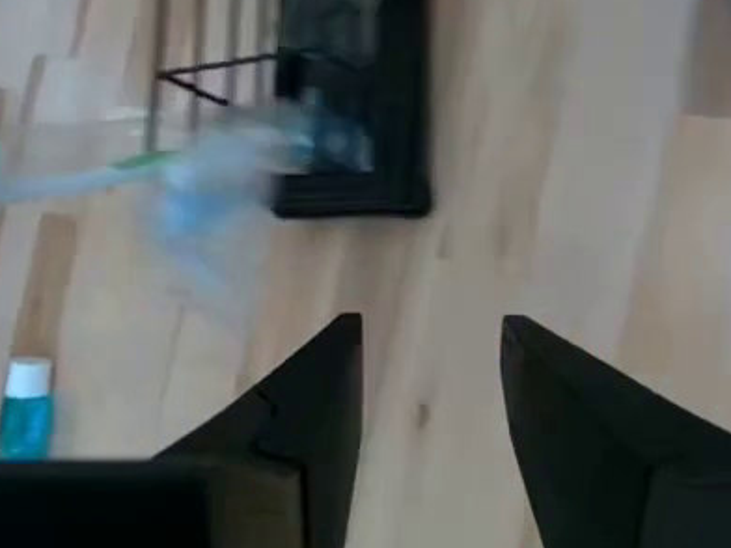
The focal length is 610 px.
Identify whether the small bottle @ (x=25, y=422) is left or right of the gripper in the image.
left
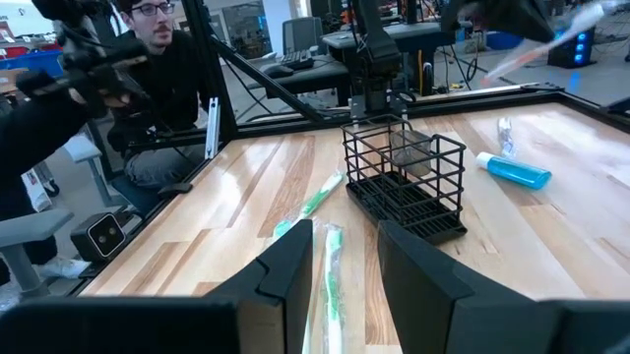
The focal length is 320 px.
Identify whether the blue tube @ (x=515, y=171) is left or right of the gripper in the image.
right
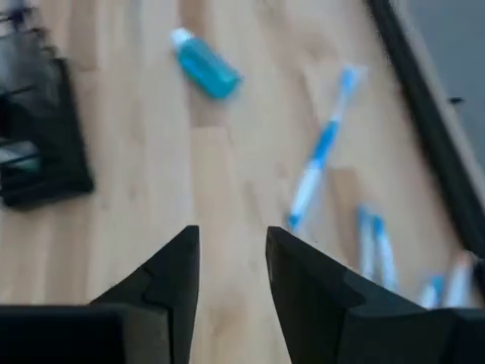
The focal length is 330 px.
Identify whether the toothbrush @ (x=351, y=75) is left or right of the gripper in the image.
right
